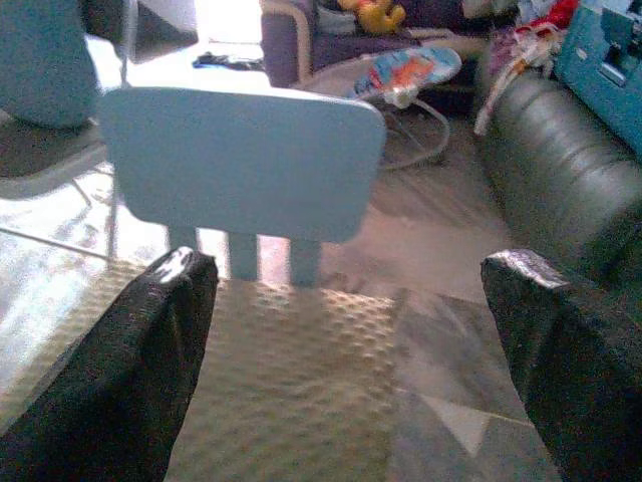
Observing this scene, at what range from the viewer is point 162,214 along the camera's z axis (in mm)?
570

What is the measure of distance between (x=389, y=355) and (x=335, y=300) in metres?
0.104

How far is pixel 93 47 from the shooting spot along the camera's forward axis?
86.2 centimetres

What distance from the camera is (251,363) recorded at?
0.460 meters

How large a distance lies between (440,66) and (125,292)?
164.8cm

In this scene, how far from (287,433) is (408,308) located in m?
0.696

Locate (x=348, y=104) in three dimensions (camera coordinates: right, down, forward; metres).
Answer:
(0.030, -0.151, 0.466)

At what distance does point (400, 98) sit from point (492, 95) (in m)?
0.293

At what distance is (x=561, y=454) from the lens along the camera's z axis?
2.99 inches

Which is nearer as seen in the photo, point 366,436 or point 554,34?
point 366,436

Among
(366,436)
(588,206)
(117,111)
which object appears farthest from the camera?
(588,206)

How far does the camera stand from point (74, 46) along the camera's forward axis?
0.838 meters

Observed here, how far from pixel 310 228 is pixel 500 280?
1.501 ft

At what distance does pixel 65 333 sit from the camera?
49.0cm

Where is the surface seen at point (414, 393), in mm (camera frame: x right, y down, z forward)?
(200, 336, 883)

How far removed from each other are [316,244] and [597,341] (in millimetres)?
501

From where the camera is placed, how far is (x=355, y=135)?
0.480 metres

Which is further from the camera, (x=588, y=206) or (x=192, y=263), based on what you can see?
(x=588, y=206)

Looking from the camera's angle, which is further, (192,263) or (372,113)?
(372,113)

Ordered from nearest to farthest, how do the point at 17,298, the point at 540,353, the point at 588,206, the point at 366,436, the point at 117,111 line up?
the point at 540,353
the point at 366,436
the point at 117,111
the point at 588,206
the point at 17,298

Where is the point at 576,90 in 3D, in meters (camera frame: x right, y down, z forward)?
(0.628, -0.363, 1.007)

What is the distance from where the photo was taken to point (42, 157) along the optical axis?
825 millimetres

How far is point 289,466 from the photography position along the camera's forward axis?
0.391 m
